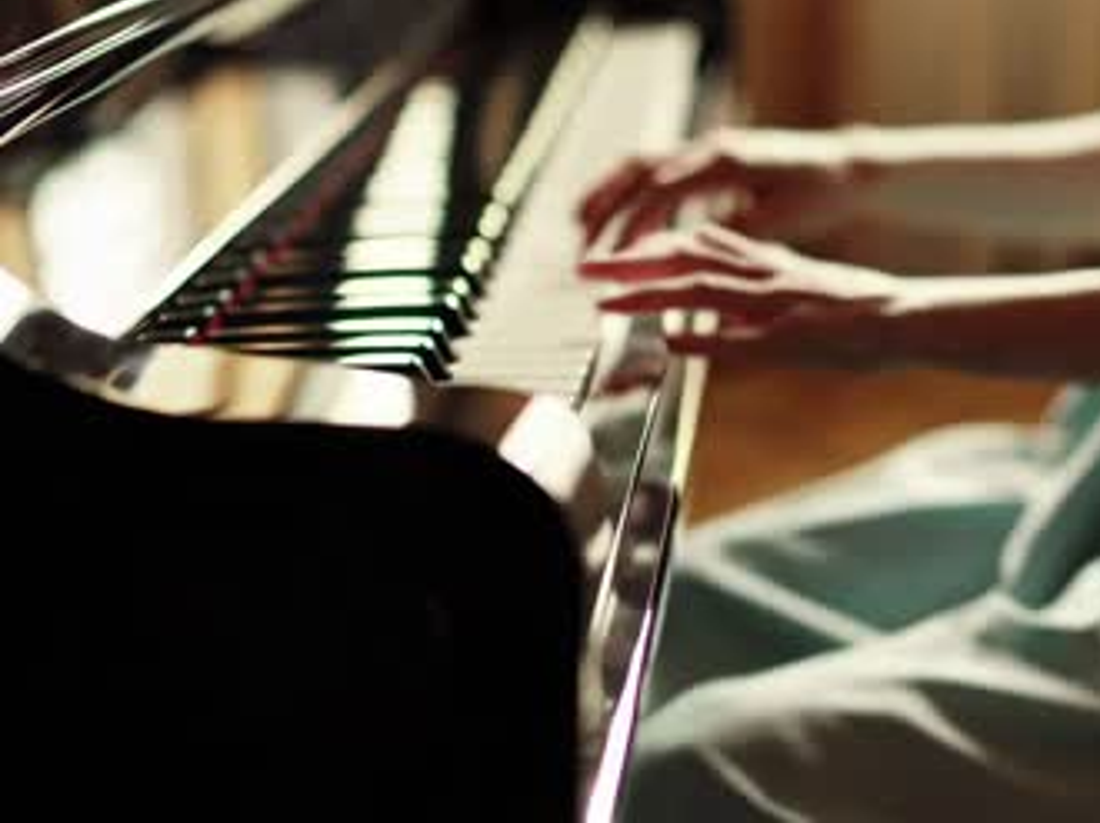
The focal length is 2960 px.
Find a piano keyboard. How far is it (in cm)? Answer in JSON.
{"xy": [455, 218], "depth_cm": 187.1}
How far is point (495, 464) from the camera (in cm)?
129.8
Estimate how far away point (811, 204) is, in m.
2.044
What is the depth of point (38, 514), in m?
1.357
